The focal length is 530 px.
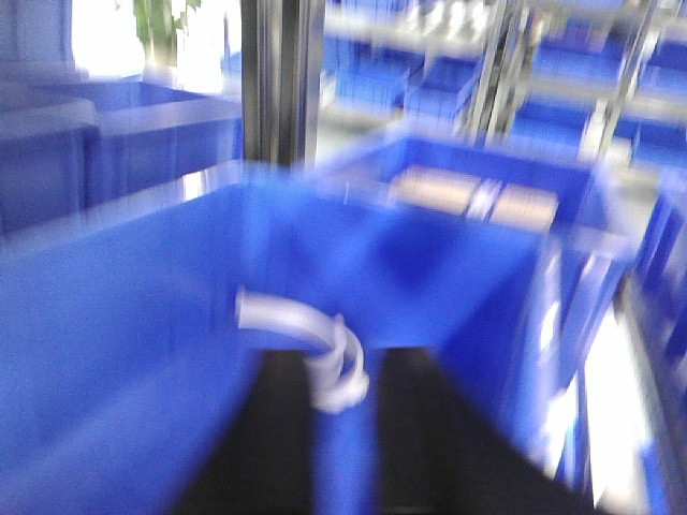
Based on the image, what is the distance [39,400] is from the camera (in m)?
0.360

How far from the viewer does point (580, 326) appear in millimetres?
522

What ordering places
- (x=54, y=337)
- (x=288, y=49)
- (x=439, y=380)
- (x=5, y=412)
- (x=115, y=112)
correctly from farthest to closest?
(x=115, y=112)
(x=288, y=49)
(x=54, y=337)
(x=5, y=412)
(x=439, y=380)

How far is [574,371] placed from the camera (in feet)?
1.812

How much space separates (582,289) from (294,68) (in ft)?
1.723

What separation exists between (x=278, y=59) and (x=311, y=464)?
79.0cm

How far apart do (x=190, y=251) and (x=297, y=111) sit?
0.418m

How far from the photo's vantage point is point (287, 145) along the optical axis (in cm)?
86.9

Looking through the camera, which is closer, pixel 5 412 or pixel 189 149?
pixel 5 412

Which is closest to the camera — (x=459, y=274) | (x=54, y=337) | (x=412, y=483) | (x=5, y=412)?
(x=412, y=483)

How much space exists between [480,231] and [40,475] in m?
0.395

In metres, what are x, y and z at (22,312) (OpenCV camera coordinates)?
(-0.200, 0.046, 0.334)

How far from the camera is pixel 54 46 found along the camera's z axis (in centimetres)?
106.9

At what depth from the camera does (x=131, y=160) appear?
69.4cm

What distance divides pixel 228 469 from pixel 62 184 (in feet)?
2.039

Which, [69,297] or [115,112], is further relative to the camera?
[115,112]

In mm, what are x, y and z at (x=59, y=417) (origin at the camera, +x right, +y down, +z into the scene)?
(-201, 127, 380)

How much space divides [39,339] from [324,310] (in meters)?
0.296

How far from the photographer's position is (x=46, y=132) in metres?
0.561

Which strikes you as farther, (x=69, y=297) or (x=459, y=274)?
(x=459, y=274)

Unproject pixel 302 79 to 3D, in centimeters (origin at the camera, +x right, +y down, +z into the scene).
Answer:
(-6.2, -24.7, 81.8)

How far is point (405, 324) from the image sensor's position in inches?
21.72

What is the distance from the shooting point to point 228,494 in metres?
0.070
